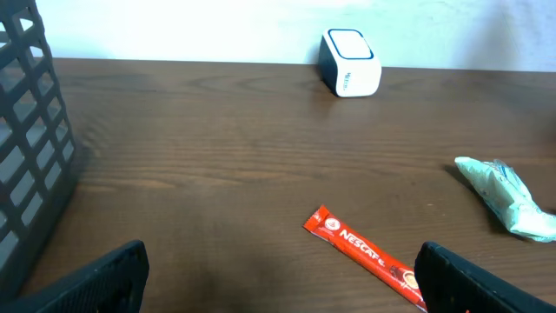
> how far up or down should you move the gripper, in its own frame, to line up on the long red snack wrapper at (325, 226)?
113 mm down
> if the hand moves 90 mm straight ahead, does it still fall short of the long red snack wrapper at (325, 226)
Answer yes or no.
yes
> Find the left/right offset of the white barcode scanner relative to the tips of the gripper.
120 mm right
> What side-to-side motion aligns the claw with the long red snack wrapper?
45 mm right
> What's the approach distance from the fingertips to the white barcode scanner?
roughly 432 mm
